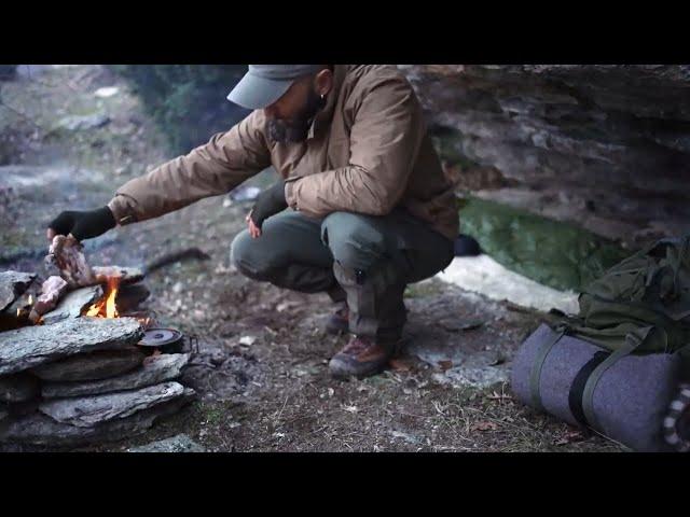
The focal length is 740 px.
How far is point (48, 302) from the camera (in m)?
4.125
